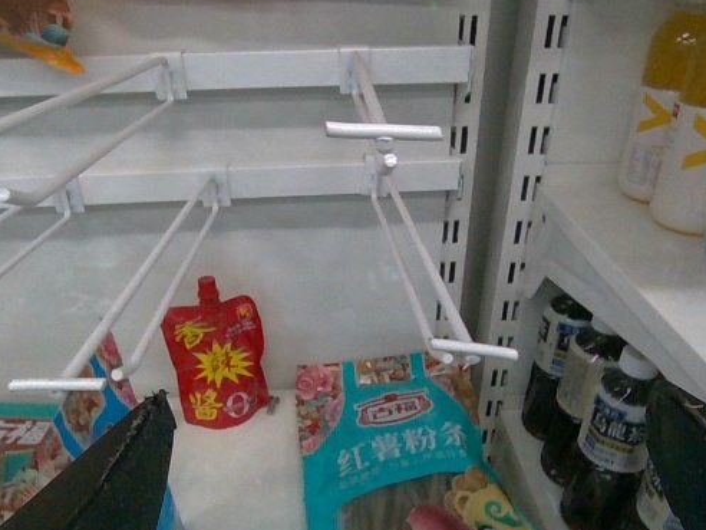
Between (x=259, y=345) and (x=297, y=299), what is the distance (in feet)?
0.21

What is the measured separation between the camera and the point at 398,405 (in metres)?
0.58

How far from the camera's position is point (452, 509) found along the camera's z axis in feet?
1.51

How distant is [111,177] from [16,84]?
99 millimetres

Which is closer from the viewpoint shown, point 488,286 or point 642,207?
point 642,207

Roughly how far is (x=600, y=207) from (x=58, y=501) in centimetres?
53.6

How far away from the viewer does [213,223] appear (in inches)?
22.32

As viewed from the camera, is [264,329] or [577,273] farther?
[264,329]

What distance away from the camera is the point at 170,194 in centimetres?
52.1

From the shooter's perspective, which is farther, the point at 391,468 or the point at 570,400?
the point at 570,400

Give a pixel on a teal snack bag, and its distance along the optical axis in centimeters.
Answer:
[421,507], 46.1 centimeters

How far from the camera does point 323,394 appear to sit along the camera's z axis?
631 millimetres

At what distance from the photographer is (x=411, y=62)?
49.3cm

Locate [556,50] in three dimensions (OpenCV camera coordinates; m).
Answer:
(0.183, -0.194, 0.528)

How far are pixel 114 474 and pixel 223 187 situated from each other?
1.515 ft

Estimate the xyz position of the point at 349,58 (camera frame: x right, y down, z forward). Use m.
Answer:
(-0.003, -0.170, 0.483)

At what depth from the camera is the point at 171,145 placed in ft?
1.71

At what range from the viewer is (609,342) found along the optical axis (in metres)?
0.53
